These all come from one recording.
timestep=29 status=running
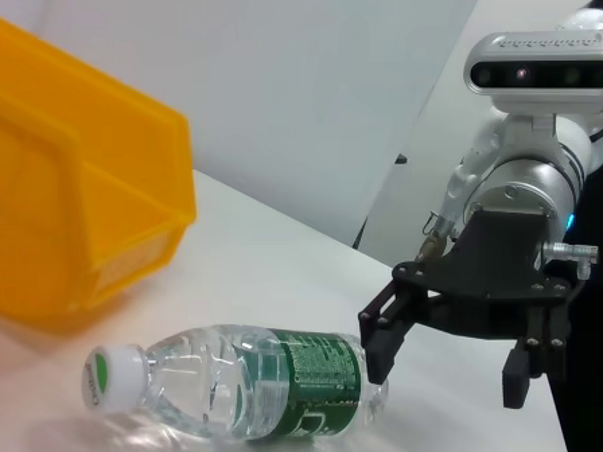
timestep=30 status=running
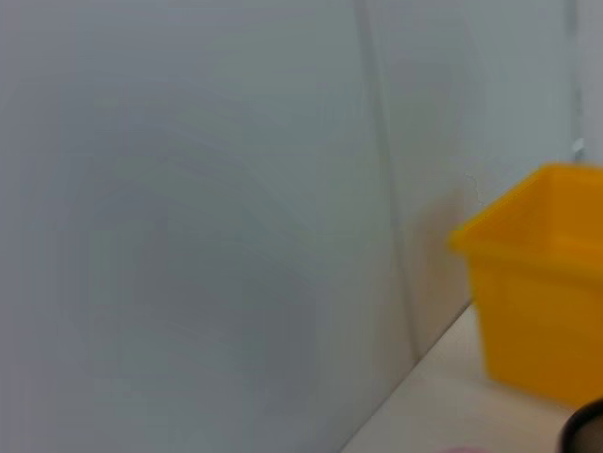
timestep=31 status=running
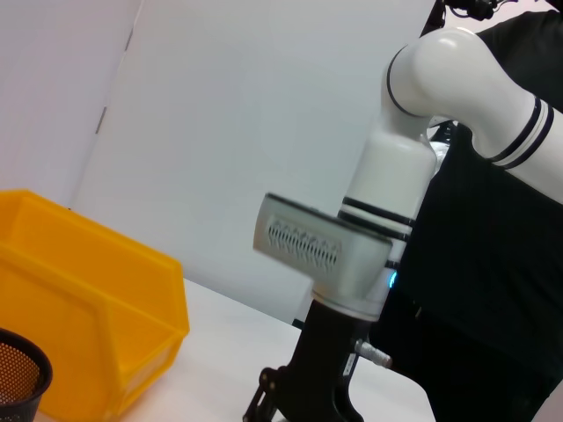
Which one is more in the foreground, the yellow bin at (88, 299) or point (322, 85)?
yellow bin at (88, 299)
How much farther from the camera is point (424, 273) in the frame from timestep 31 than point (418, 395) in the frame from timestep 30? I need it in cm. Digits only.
55.2
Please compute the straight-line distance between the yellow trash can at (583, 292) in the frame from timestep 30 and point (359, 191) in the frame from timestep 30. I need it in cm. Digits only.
14.6
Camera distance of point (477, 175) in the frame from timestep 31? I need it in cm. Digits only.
98.0
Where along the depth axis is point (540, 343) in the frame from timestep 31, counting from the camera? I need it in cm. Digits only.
104.0
